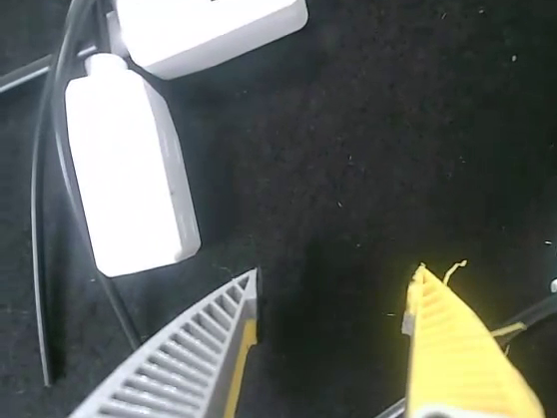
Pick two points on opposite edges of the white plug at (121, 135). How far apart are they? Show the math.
Actual size ≈ 5.8 cm
Endpoints: (103, 53), (152, 268)
Size in pixels = √((152 - 103)² + (268 - 53)²) = 221 px
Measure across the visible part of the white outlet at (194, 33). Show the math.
Actual size ≈ 4.6 cm
Endpoints: (120, 33), (290, 33)
Size in pixels = 290 - 120 = 170 px
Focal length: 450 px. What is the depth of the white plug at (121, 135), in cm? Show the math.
Distance from the camera = focal length × actual size / size in pixels = 450 × 5.8 / 221 = 11.8 cm
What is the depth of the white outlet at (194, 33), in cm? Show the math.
Distance from the camera = focal length × actual size / size in pixels = 450 × 4.6 / 170 = 12.2 cm
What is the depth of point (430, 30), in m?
0.141
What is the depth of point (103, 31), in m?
0.123
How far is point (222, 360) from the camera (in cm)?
8.4
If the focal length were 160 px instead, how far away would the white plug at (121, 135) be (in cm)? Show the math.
Distance from the camera = focal length × actual size / size in pixels = 160 × 5.8 / 221 = 4.2 cm
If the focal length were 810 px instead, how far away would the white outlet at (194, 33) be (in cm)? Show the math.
Distance from the camera = focal length × actual size / size in pixels = 810 × 4.6 / 170 = 21.9 cm
